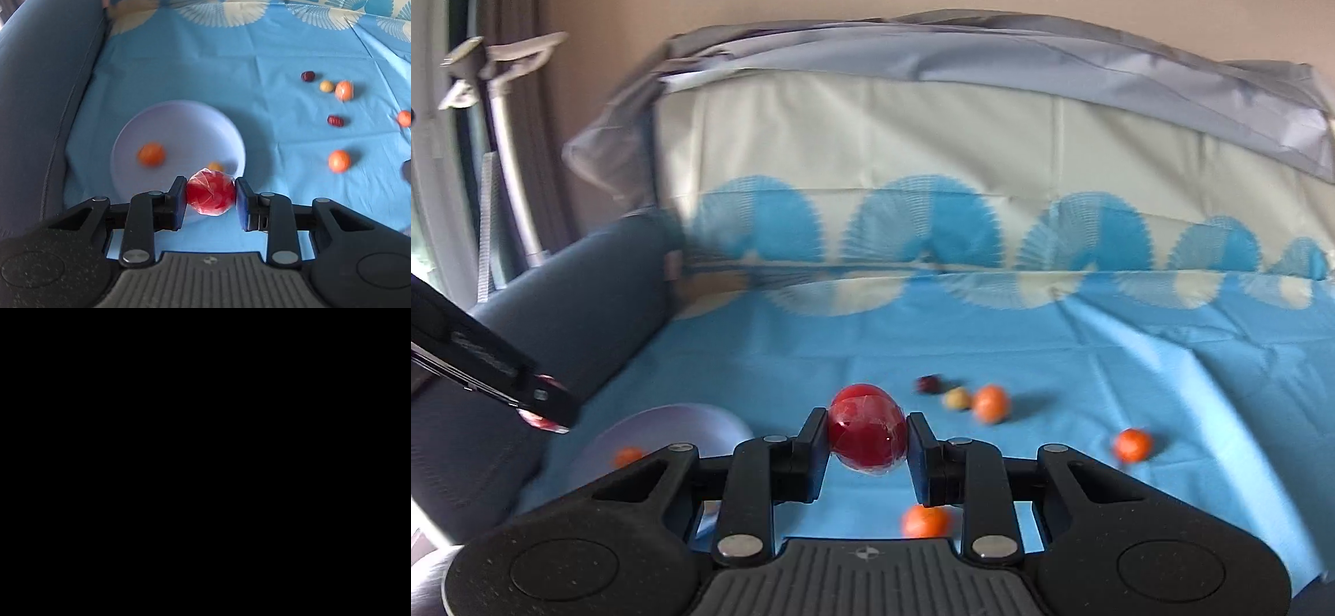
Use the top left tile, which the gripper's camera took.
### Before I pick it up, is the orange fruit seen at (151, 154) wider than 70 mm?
nope

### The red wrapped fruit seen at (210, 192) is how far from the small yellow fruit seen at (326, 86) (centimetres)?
41.7 cm

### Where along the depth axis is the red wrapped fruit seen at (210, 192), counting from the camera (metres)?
0.131 m

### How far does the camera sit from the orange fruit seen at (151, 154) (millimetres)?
357 mm

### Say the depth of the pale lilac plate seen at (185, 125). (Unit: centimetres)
41.0 cm

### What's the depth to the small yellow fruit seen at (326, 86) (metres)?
0.465 m

